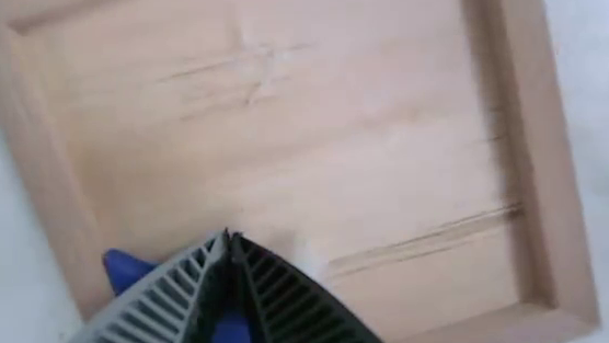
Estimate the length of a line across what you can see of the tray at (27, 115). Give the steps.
Actual size: about 12.6 cm
Edge pixels: (31, 197), (558, 94)
Apparent size = sqrt((558 - 31)^2 + (197 - 94)^2) = 537 px
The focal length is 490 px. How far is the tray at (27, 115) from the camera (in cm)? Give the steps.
Distance from the camera = focal length * actual size / apparent size = 490 * 12.6 / 537 = 11.5 cm
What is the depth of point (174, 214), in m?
0.12
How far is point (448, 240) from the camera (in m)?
0.12
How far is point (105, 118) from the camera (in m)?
0.11
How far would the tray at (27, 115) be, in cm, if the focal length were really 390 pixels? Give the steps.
Distance from the camera = focal length * actual size / apparent size = 390 * 12.6 / 537 = 9.2 cm
